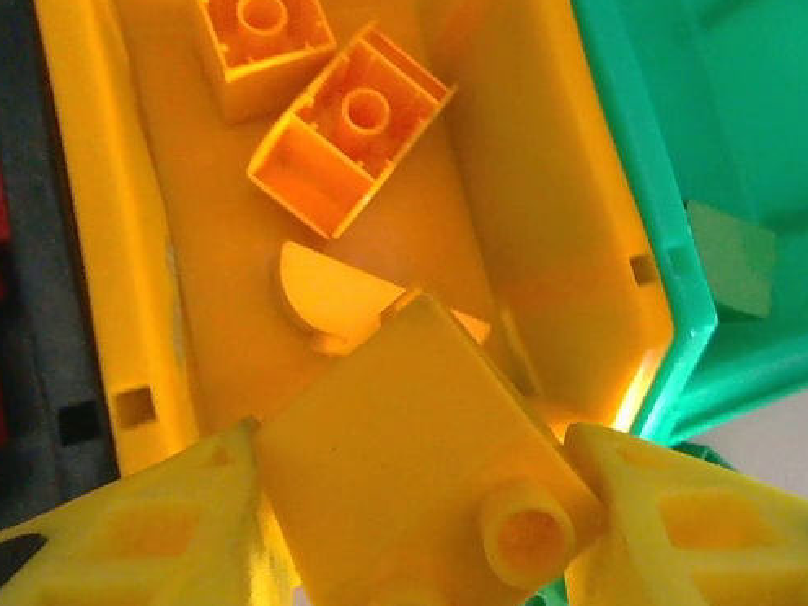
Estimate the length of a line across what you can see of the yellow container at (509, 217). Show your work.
Physical size ≈ 11.8 cm
Edges: (70, 176), (591, 82)
Size in the image = √((591 − 70)² + (176 − 82)²) = 529 px
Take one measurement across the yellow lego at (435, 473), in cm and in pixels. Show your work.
Physical size ≈ 3.3 cm
Edges: (303, 583), (522, 402)
Size in the image = √((522 − 303)² + (583 − 402)²) = 284 px
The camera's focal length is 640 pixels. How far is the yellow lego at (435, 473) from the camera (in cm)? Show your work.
Depth = focal length × physical size / size in the image = 640 × 3.3 / 284 = 7.4 cm
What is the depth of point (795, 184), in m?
0.239
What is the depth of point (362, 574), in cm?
7.2
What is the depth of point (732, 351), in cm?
19.9
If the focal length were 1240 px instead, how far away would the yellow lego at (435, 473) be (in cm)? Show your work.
Depth = focal length × physical size / size in the image = 1240 × 3.3 / 284 = 14.4 cm
